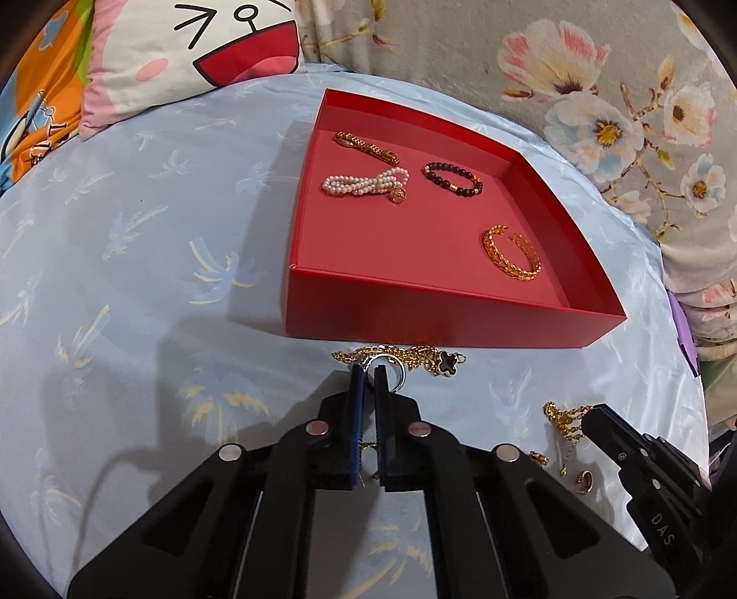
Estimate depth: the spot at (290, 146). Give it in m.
0.224m.

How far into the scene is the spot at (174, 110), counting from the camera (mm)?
228mm.

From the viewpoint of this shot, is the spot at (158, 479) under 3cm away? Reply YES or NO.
NO.

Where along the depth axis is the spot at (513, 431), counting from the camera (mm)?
134mm.

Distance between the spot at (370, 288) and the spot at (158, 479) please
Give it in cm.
12.0cm.

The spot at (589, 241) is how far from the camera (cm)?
32.1cm.

